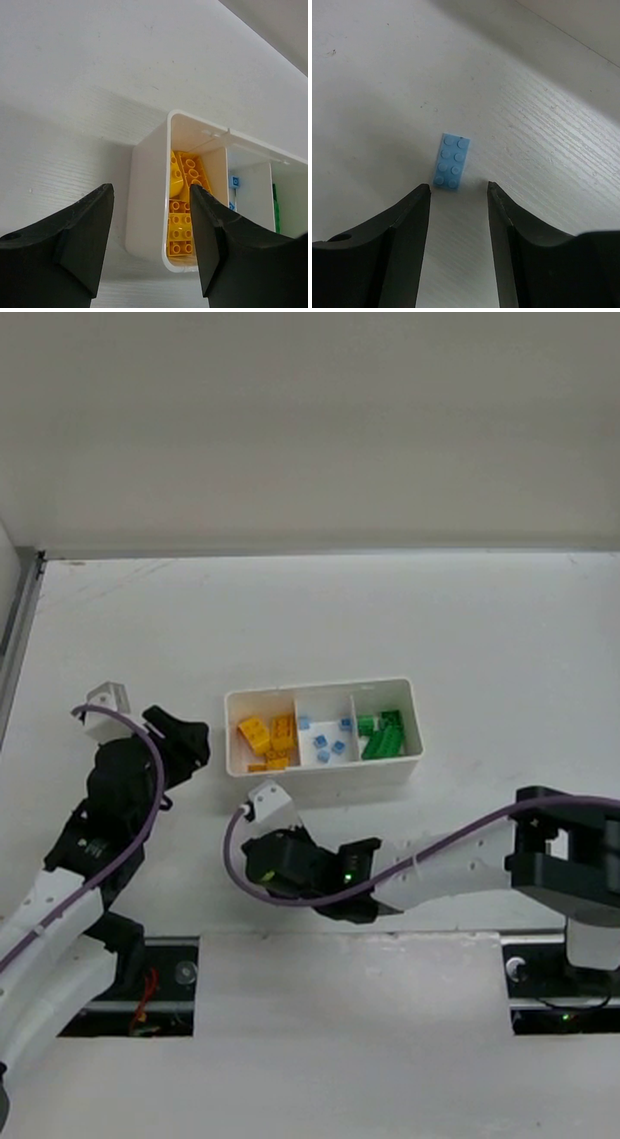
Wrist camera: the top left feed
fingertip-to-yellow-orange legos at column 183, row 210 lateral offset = 0.03 meters right.
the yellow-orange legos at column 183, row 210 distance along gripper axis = 0.06 meters.
